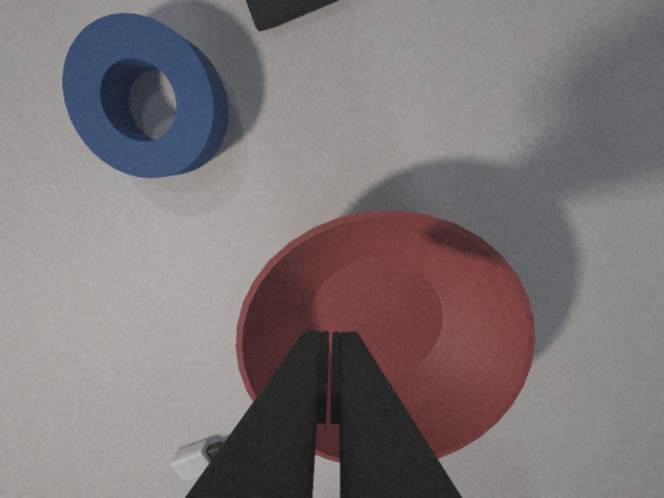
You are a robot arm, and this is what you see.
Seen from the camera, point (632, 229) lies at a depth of 16.4 cm.
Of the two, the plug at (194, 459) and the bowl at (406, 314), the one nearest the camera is the bowl.
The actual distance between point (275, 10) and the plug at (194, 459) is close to 24.9 cm.
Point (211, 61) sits 14.7 cm from the camera.
